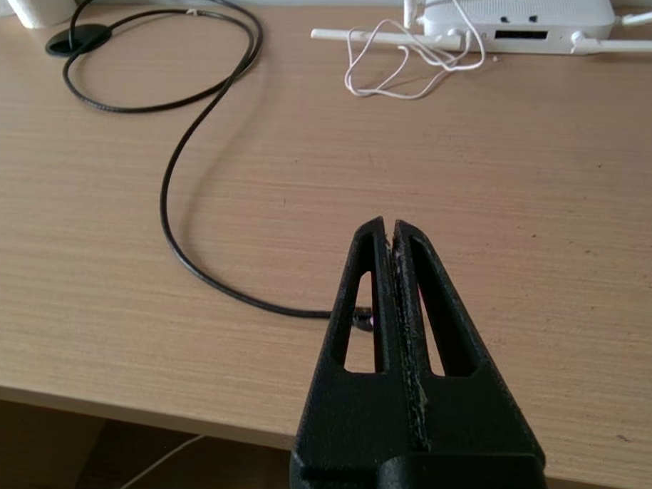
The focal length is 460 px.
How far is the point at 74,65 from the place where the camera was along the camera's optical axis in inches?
22.91

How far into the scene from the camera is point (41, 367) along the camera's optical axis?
32.3 cm

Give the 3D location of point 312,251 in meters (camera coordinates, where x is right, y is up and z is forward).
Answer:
(-0.011, -0.005, 0.364)

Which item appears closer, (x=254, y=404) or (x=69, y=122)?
(x=254, y=404)

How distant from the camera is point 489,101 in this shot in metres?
0.45

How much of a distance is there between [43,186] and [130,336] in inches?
8.14

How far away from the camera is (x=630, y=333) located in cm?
28.8

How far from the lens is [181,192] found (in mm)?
422

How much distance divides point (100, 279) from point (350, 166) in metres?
0.23

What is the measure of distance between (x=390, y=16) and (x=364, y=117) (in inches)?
8.15

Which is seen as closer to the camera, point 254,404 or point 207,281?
point 254,404

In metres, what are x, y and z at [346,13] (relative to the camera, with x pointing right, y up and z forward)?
(0.025, 0.288, 0.584)

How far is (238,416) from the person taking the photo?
28.6 cm

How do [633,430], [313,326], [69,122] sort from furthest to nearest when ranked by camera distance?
[69,122]
[313,326]
[633,430]

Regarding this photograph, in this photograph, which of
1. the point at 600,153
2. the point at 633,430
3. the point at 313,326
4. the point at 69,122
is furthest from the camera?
the point at 69,122

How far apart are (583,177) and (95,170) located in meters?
0.44

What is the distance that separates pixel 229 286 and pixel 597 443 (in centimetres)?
25.8

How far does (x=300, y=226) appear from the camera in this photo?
1.250ft

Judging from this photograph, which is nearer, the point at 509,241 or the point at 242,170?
the point at 509,241

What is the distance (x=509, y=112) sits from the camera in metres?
0.43

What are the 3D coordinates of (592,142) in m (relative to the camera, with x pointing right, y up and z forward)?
(0.232, 0.089, 0.397)

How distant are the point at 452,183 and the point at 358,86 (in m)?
0.17

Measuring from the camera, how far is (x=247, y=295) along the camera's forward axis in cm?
34.5
